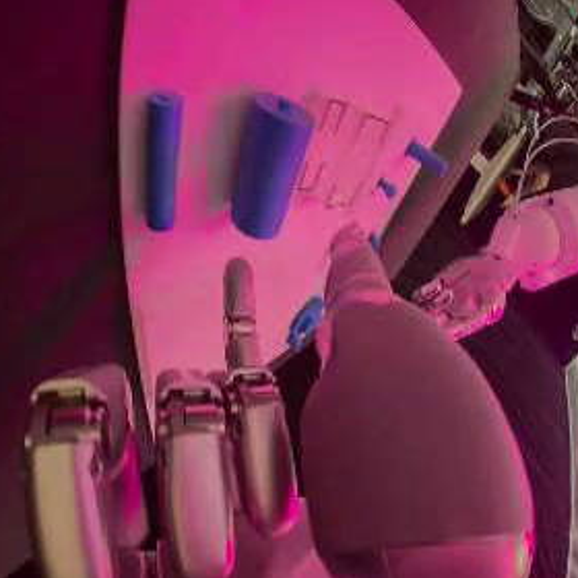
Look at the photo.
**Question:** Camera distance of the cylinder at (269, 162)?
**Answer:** 128 millimetres or so.

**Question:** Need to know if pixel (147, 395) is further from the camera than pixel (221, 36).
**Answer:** Yep

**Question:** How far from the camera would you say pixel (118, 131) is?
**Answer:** That's 97 millimetres.

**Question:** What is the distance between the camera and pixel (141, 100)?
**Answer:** Close to 95 millimetres.

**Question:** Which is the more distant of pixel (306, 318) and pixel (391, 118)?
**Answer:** Pixel (306, 318), by depth.

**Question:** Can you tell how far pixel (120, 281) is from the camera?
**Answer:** Approximately 142 millimetres.

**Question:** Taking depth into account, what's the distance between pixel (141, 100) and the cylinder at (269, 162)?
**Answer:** 61 millimetres or so.

